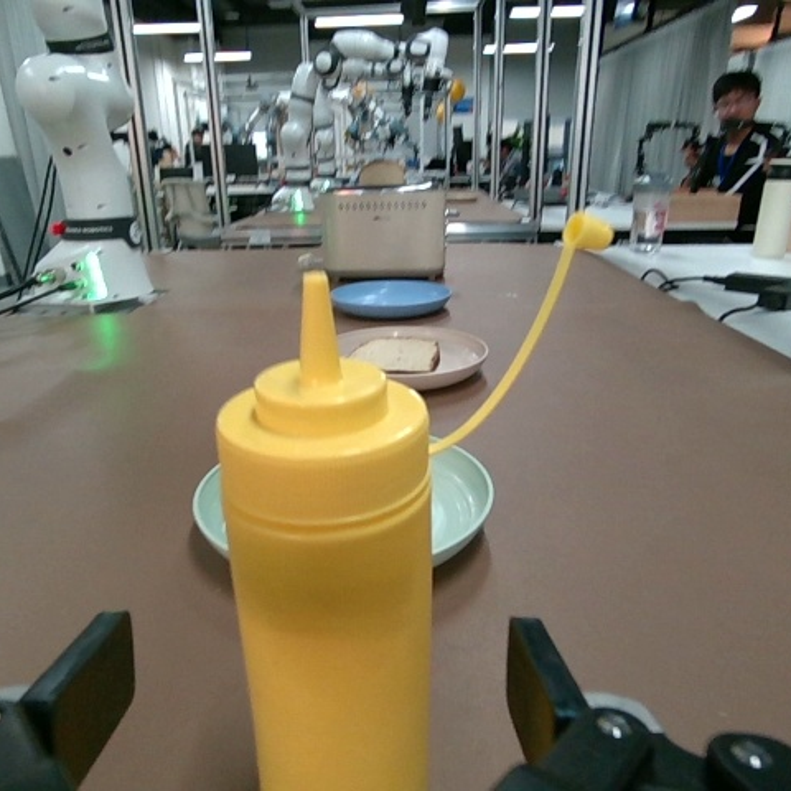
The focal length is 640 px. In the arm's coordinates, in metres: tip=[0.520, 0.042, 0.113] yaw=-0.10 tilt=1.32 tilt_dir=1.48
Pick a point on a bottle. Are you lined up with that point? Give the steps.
Bottle: at (322, 445)
Where the gripper would land if lowered straight down: below the image
Offset right in the image ≈ 0.001 m
Offset up in the image ≈ 0.014 m
Image right, in the arm's axes = (cos(yaw), sin(yaw)) = (cos(-0.10), sin(-0.10)) = (0.995, -0.100)
Image up, in the arm's axes = (-sin(yaw), cos(yaw)) = (0.100, 0.995)
Move = offset right × image right + offset up × image up = 0.001 × (0.995, -0.100) + 0.014 × (0.100, 0.995) = (0.002, 0.014) m
Goal = tip + move = (0.520, 0.042) + (0.002, 0.014) = (0.522, 0.056) m
Distance to move = √(0.002² + 0.014²) = 0.014 m
Lined up (within 0.02 m)? 0.014 < 0.02, so yes
